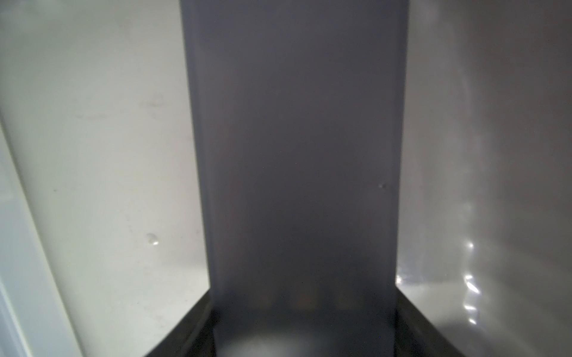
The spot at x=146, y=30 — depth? The camera is 8.6 centimetres from the spot at x=146, y=30.
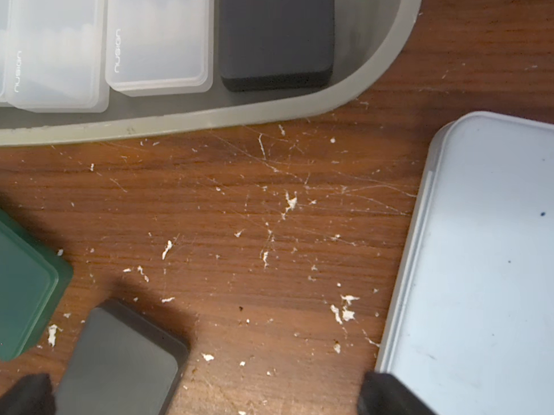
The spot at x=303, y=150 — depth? The camera is 25.6 centimetres from the spot at x=303, y=150.
